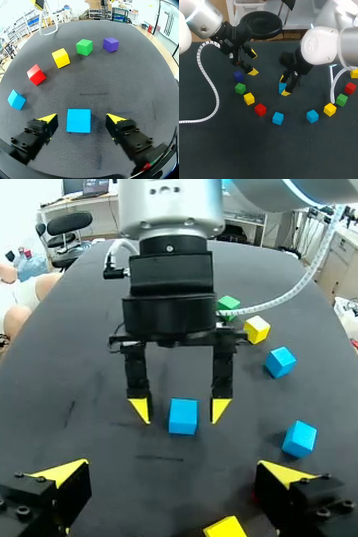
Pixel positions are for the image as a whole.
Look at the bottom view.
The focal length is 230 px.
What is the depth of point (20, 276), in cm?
144.4
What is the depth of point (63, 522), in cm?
6.9
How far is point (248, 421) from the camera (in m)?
0.277
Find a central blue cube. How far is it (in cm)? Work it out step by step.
Position in the image: (184, 416)
Endpoints: (183, 400), (183, 434)
Size in the image = 434 − 400 = 34 px
Real size ≈ 4.0 cm
Distance from the camera = focal length × real size / size in the image = 230 × 4.0 / 34 = 27.1 cm
